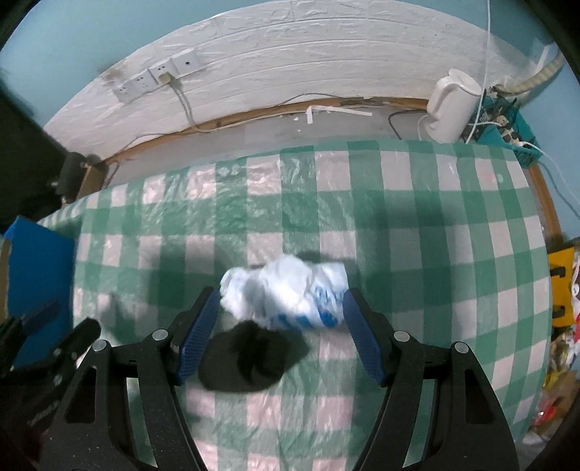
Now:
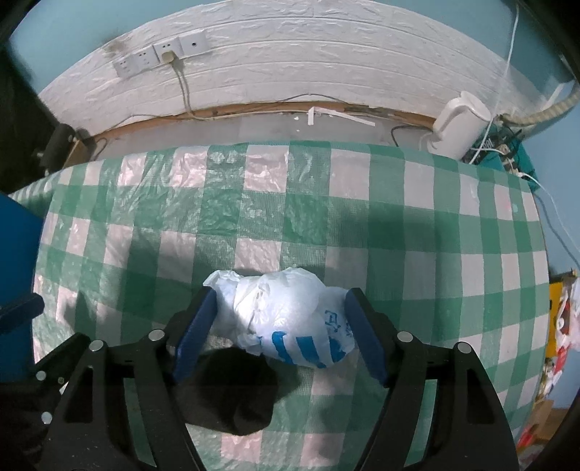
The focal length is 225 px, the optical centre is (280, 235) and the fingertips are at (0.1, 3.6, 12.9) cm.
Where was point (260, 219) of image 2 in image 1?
[263, 217]
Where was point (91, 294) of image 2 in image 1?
[130, 295]
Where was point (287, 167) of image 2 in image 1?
[280, 173]
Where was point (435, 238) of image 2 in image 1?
[417, 214]
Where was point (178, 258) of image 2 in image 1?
[202, 255]
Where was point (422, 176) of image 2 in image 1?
[399, 162]
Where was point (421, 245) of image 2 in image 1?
[404, 221]
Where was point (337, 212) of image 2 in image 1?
[325, 203]
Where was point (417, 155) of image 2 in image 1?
[392, 145]
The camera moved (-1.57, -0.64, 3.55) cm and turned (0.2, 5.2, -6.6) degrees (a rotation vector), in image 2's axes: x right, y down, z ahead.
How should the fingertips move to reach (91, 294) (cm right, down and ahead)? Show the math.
Same point in image 1: (130, 295)
Lens distortion: too large to triangulate
Depth by eye ≈ 13.8 cm
Right of the camera ≈ -16.4 cm
Down from the camera ≈ 5.1 cm
From the fingertips = (right, down, depth) - fingertips = (-16.4, 5.1, 13.8) - (0.1, 3.6, 12.9) = (-16.5, 1.5, 0.9) cm
If I closed now, would that point be between the fingertips? no
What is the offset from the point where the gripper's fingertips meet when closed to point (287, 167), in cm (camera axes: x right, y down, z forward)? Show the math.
Same point in image 1: (280, 173)
Lens distortion: small
Without the rotation = (280, 173) rotated by (-0.2, -5.2, 6.6) degrees = (267, 173)
Disparity in x = 267 - 287 = -20 px
Pixels from centre = 267 - 280 = -13 px
Depth = (focal length * move right - pixels from centre * move ahead) / disparity = (225 * (-1.57) - (-13) * 3.55) / (-20) = (-353.25 - (-46.15)) / (-20) = -307.1 / (-20) = 15.4 cm
Right of the camera = (x - centre x) * depth / focal length = (287 - 280) * 15.4 / 225 = 0.5 cm
Down from the camera = (y - centre y) * depth / focal length = (167 - 235) * 15.4 / 225 = -4.7 cm
From the fingertips = (right, down, depth) - fingertips = (0.5, -4.7, 15.4) - (0.1, 3.6, 12.9) = (0.4, -8.3, 2.5) cm
If I closed now, would that point be between the fingertips? no
